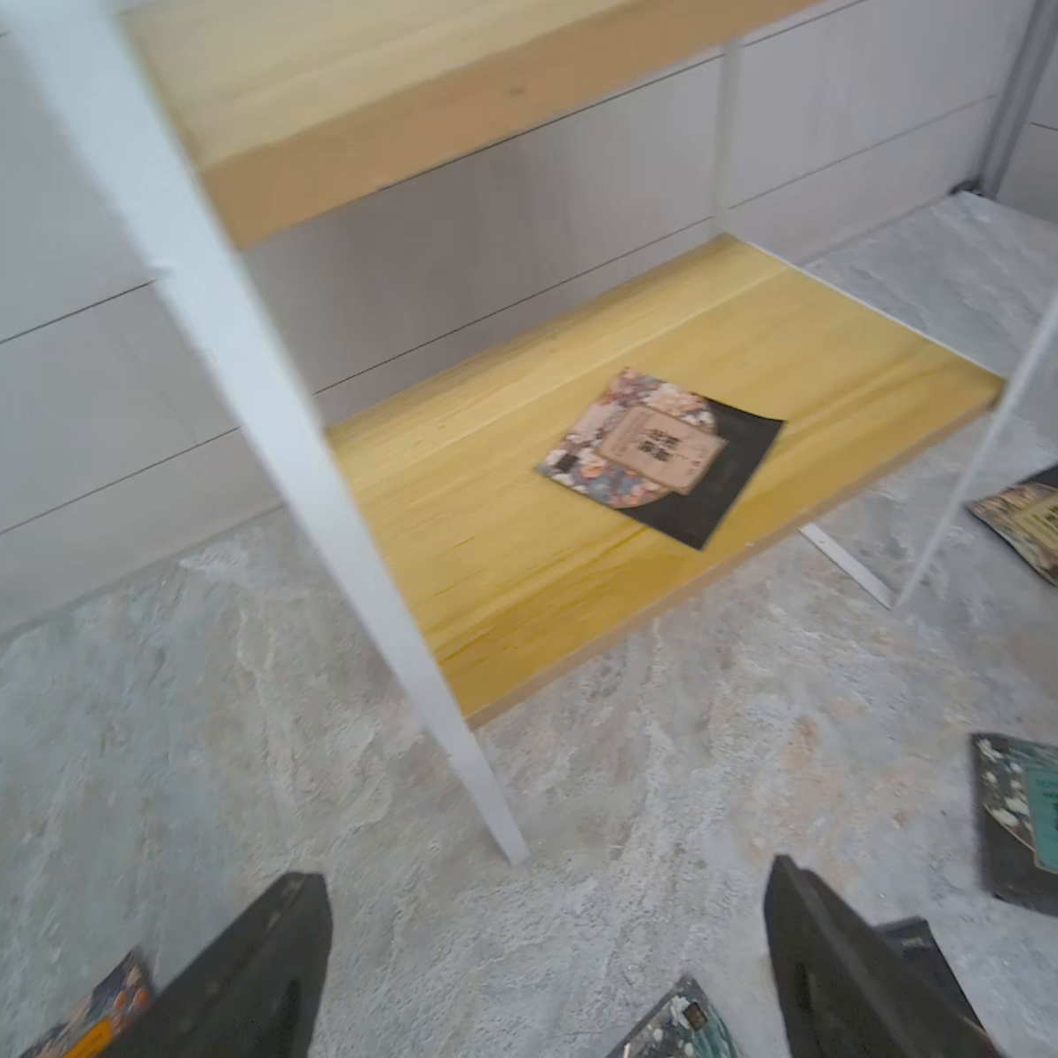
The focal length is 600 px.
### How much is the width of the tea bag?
8.3 centimeters

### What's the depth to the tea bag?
26.7 centimeters

